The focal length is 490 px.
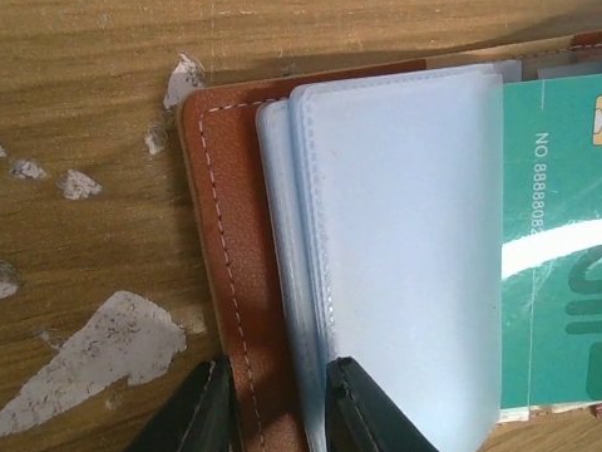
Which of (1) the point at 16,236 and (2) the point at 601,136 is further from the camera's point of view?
(2) the point at 601,136

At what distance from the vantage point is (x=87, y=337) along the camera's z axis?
0.08 meters

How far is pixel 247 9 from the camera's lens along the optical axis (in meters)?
0.09

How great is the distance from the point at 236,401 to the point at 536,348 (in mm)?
75

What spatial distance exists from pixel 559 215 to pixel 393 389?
54 millimetres

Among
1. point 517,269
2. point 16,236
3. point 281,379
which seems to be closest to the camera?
point 16,236

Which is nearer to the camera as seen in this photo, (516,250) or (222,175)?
(222,175)

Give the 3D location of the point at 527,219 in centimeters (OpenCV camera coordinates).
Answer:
(5.1, -0.2, 11.3)

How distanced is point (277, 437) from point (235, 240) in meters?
0.04

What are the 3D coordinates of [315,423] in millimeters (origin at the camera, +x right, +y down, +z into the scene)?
(3, 39, 99)

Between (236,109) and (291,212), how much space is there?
2.0cm

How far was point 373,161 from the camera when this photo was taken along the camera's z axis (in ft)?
0.30

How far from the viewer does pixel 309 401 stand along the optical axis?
9.7cm

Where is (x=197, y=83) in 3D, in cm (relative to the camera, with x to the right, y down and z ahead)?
(-1.9, -2.6, 8.7)

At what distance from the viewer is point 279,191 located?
8.6cm

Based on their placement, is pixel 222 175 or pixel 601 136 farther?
pixel 601 136

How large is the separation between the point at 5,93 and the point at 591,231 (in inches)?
4.78

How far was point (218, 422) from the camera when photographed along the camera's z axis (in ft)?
0.28

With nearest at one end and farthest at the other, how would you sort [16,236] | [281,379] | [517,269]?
[16,236] < [281,379] < [517,269]

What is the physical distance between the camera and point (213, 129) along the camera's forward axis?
84 mm

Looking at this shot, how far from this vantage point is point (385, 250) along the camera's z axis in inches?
3.86

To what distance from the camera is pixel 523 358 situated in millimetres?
124

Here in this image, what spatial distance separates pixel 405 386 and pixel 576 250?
0.166 feet
